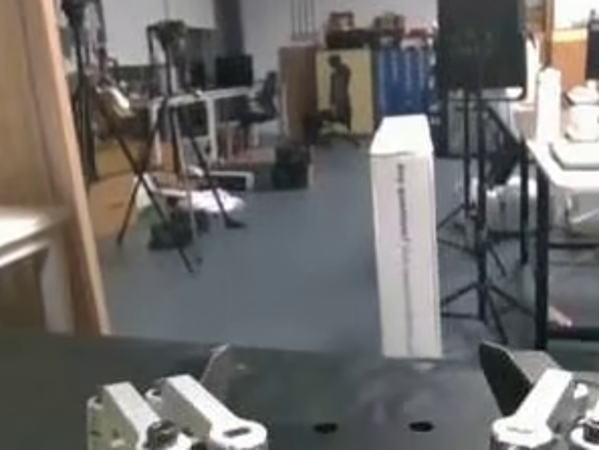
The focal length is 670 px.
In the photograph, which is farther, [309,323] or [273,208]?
[273,208]

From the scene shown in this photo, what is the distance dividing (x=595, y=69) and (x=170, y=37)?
2.420 m

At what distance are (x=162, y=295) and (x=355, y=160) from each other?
11.344 feet

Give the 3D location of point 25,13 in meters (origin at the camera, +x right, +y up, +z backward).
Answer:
(-0.626, 0.484, -1.520)

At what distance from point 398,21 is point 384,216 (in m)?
6.265

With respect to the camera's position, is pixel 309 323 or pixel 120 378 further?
pixel 309 323

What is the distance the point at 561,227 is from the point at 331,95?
4.182m

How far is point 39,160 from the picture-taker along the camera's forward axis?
1.658 meters

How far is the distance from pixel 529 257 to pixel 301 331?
128.3 cm

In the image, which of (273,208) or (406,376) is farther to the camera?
(273,208)

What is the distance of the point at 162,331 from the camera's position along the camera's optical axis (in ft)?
8.926

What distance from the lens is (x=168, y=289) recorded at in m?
3.192

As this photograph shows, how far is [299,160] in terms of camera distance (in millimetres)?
5226

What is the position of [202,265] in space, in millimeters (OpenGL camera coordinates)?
(-508, -210, -3540)

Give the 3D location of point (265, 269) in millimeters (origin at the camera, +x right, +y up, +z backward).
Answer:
(-171, -223, -3396)

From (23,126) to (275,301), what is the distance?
1.546 metres

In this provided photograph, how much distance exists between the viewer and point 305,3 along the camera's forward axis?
23.985 ft

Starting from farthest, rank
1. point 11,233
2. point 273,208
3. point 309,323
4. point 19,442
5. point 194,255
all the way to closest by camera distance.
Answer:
1. point 273,208
2. point 194,255
3. point 309,323
4. point 11,233
5. point 19,442

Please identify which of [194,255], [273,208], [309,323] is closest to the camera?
[309,323]

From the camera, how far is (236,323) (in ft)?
9.047

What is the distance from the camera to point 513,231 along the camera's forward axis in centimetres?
347.8

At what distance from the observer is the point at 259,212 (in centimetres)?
455.0

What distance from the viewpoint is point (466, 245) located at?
352.6cm
